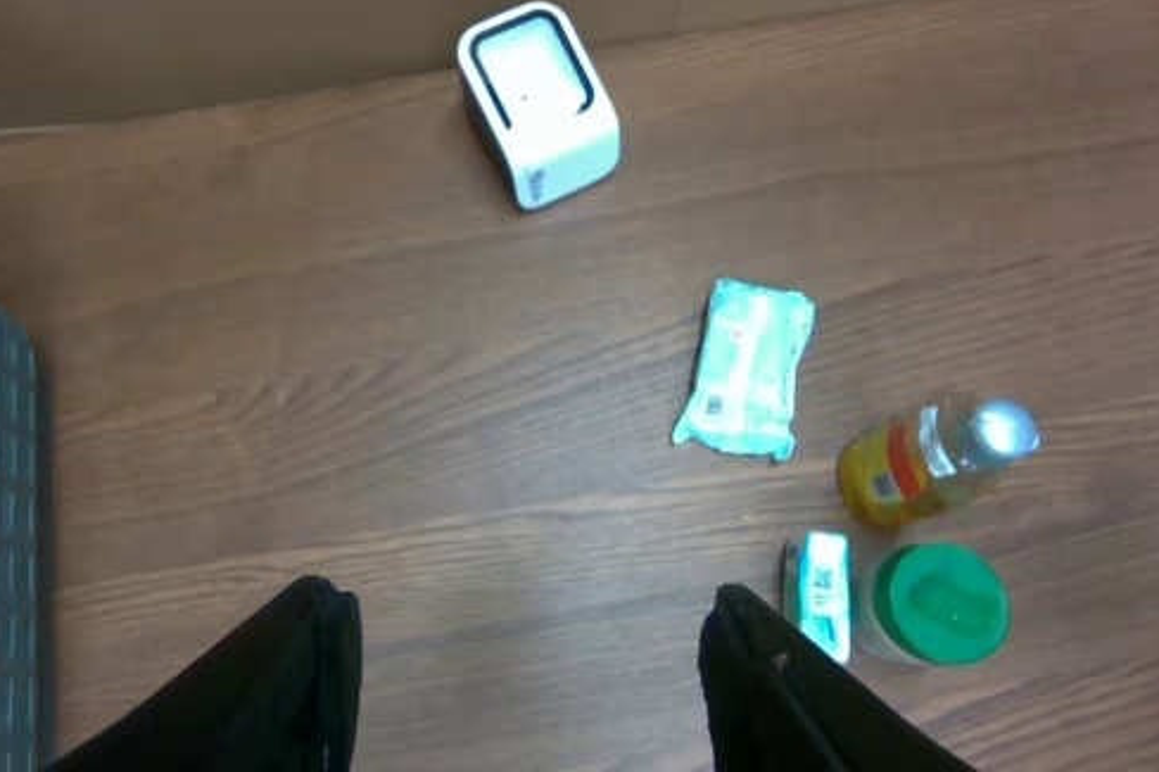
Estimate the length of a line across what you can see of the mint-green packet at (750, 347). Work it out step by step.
Physical span ≈ 11.9 cm
Edge pixels: (731, 451), (762, 288)
Span in the image = √((762 − 731)² + (451 − 288)²) = 166 px
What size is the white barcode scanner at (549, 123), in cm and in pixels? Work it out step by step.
Physical span ≈ 13.8 cm
Edge pixels: (496, 17), (581, 187)
Span in the image = √((581 − 496)² + (187 − 17)²) = 190 px
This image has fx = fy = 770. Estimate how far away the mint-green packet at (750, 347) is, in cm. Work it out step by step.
Depth = focal length × physical span / span in the image = 770 × 11.9 / 166 = 55.2 cm
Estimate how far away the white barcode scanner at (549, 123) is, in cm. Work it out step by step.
Depth = focal length × physical span / span in the image = 770 × 13.8 / 190 = 55.9 cm
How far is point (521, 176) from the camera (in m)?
0.564
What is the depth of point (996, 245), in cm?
59.2
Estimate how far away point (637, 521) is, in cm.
52.7
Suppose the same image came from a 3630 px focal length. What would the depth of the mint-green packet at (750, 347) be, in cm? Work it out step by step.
Depth = focal length × physical span / span in the image = 3630 × 11.9 / 166 = 260.2 cm
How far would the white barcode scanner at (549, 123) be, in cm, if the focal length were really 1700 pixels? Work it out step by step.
Depth = focal length × physical span / span in the image = 1700 × 13.8 / 190 = 123.5 cm
